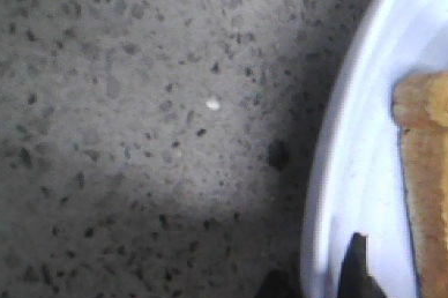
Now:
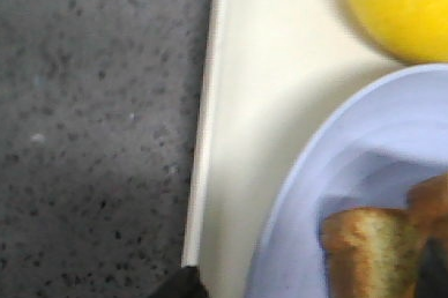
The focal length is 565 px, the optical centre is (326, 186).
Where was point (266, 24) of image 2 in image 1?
out of view
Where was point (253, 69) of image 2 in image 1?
out of view
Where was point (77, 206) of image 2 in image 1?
out of view
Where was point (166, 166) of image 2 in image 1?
out of view
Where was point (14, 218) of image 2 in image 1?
out of view
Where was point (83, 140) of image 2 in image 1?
out of view
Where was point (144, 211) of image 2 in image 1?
out of view
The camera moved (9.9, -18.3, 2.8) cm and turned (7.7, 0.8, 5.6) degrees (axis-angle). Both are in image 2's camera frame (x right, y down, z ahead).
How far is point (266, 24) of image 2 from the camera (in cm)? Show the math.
Match in image 1: out of view, so can't triangulate
Depth by eye ≈ 21.4 cm
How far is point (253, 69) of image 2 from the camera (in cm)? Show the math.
Match in image 1: out of view, so can't triangulate
Depth by eye ≈ 20.9 cm
